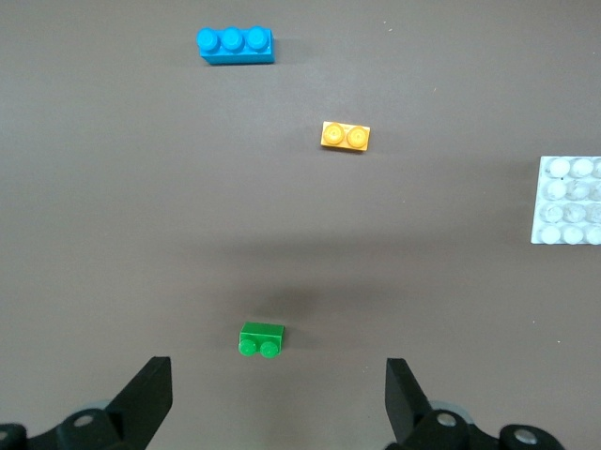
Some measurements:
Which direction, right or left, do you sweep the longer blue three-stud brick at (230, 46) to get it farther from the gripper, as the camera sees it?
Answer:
left
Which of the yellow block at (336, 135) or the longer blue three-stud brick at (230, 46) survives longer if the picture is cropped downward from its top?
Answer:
the yellow block
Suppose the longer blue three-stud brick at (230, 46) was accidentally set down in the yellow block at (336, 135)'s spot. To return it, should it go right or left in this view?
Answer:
left
